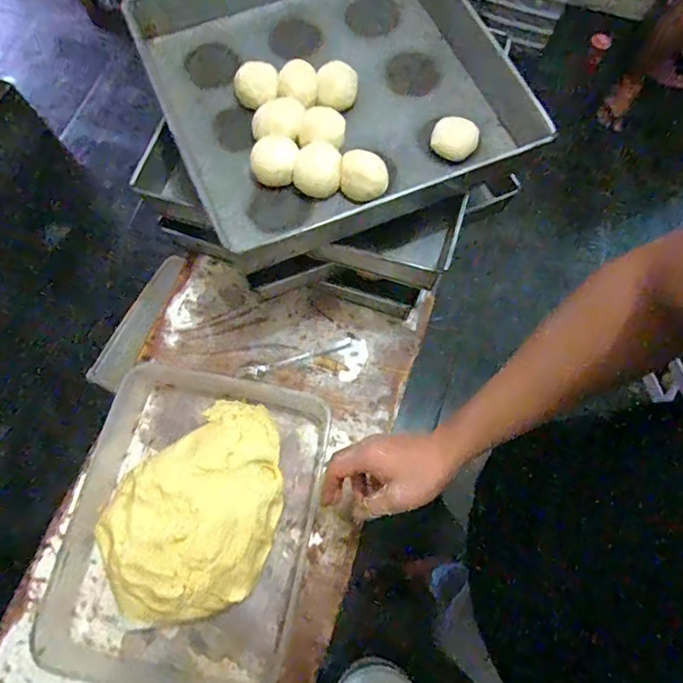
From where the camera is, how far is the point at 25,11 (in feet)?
6.657

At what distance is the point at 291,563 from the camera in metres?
0.647

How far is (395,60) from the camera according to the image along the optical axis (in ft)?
2.291

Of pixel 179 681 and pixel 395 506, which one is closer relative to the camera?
pixel 395 506

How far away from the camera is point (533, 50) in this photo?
60.8 centimetres

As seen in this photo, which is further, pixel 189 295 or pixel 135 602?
pixel 189 295

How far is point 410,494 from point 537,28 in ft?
1.810

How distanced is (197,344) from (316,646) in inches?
17.59

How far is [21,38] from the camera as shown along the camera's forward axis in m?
2.061

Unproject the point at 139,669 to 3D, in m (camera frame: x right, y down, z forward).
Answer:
(-0.243, 0.394, 0.590)

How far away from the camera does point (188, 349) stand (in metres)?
0.749

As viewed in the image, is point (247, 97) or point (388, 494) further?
point (247, 97)

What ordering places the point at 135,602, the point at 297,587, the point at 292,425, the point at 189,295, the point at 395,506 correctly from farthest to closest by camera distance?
the point at 189,295 > the point at 292,425 > the point at 297,587 > the point at 135,602 > the point at 395,506

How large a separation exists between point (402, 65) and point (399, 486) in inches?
22.62

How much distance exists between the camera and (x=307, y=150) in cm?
61.0

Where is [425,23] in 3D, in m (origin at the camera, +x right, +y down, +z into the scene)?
(0.124, -0.468, 0.722)

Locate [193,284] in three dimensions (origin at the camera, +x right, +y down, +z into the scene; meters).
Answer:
(-0.237, -0.092, 0.787)

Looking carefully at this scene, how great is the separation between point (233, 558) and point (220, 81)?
0.627 meters

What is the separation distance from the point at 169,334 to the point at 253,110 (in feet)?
1.144

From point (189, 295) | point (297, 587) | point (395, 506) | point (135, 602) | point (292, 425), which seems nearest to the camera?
point (395, 506)

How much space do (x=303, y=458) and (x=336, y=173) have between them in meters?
0.386

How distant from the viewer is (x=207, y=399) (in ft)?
2.364

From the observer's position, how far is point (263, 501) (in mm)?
619
